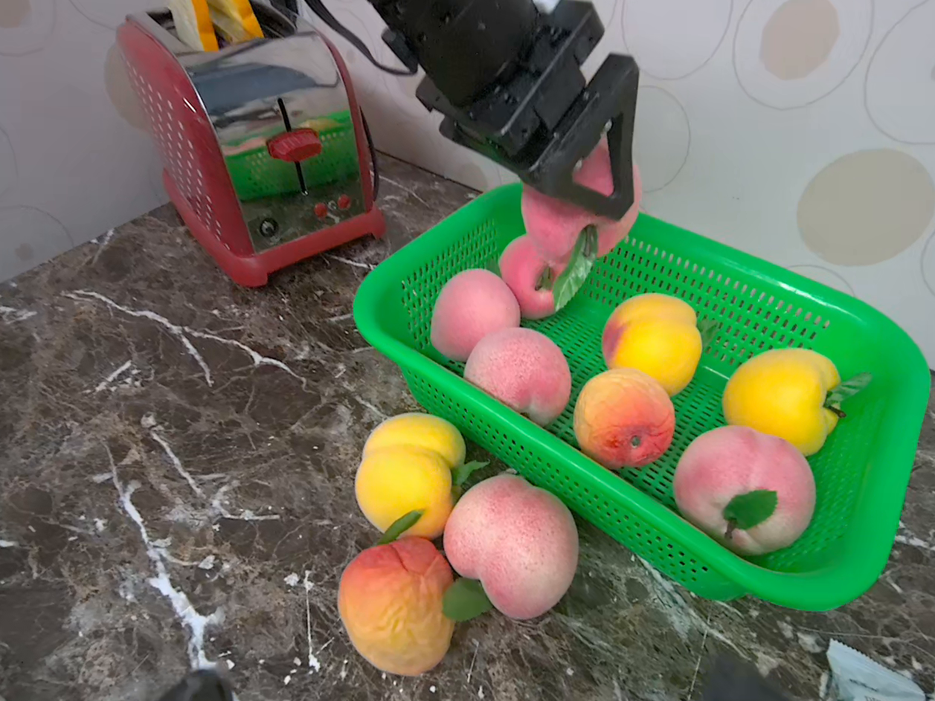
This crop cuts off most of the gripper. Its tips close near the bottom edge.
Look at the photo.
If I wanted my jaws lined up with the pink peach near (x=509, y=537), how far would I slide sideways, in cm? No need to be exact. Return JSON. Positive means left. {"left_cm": -2}
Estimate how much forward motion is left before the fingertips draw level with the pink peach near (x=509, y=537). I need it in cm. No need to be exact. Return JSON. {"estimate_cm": 16}
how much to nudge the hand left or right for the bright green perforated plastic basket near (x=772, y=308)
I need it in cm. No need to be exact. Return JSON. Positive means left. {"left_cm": -25}
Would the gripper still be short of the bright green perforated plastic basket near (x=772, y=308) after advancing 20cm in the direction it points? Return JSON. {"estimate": true}
